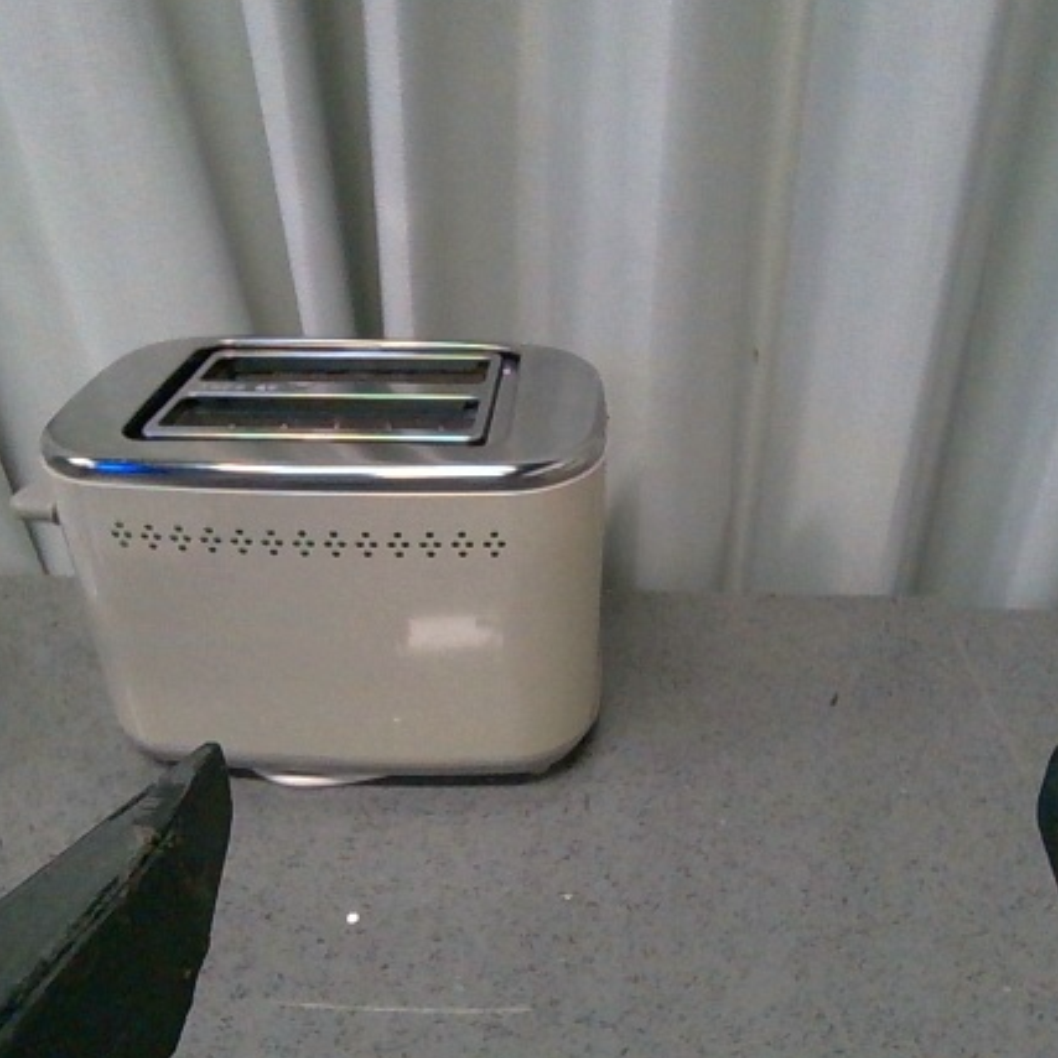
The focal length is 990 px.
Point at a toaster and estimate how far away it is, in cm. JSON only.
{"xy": [338, 538], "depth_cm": 41.4}
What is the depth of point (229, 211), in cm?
57.4
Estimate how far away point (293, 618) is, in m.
0.44
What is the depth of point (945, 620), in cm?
63.0
